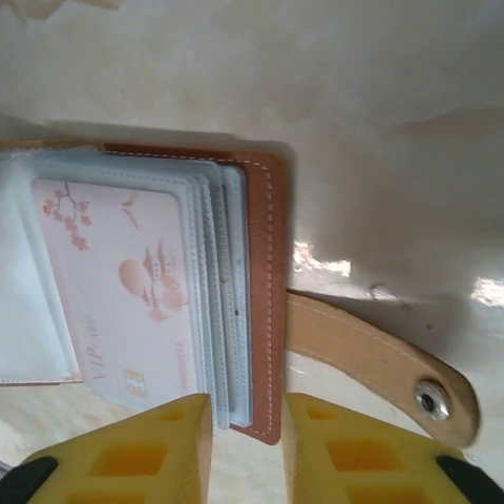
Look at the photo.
[request] From the jaws, how far left or right is the tan strap seen at x=390, y=366, in millimeters?
[reply] 39 to the right
[request] What is the forward (approach-axis) distance from the jaw tips to the tan strap seen at x=390, y=366, in millimeters? Just the number.
[reply] 19
[request] How much should the end effector move right or left, up or down, and forward or back to get to the pale blossom-printed credit card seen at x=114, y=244, in millimeters?
[reply] 40 to the left, then 21 up, then 46 forward
